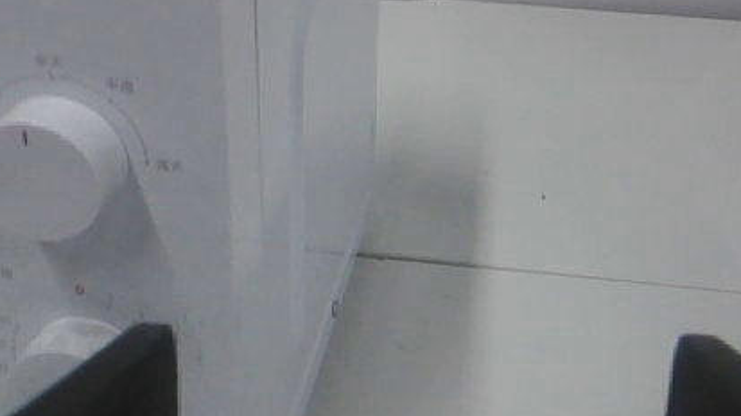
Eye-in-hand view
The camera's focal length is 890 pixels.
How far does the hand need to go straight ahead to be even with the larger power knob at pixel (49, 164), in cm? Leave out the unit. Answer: 12.2
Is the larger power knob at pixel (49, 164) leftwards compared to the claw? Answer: Yes
